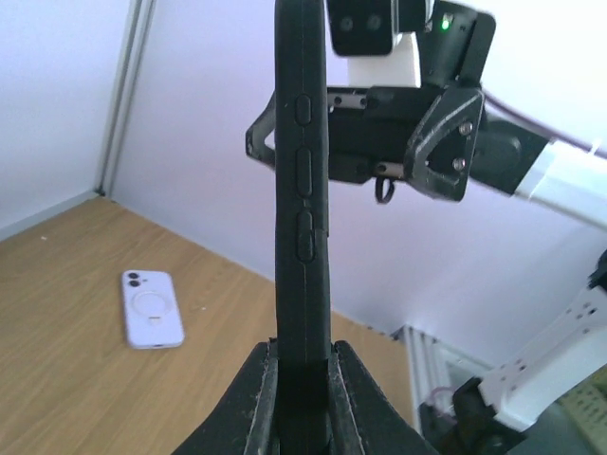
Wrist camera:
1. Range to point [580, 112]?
602 millimetres
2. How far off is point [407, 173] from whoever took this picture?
179 millimetres
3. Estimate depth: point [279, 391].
67 millimetres
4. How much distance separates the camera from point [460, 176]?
226 millimetres
